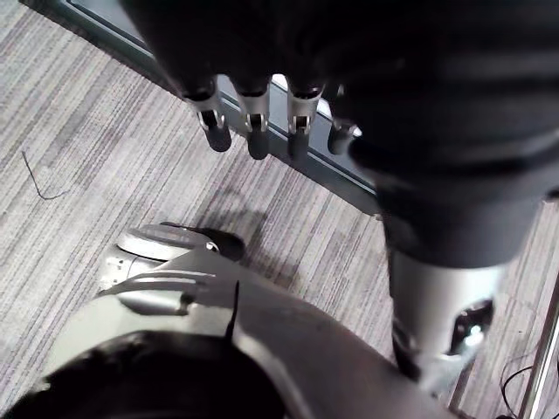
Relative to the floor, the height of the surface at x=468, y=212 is 54 centimetres.
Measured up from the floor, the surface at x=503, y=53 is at 55 centimetres.
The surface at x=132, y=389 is 48 centimetres above the floor.
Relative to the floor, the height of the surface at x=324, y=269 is 0 centimetres.
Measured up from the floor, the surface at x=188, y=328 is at 47 centimetres.
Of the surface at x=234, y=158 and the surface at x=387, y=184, the surface at x=234, y=158 is lower.
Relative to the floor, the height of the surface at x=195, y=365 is 48 centimetres.
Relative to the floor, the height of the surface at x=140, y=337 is 47 centimetres.
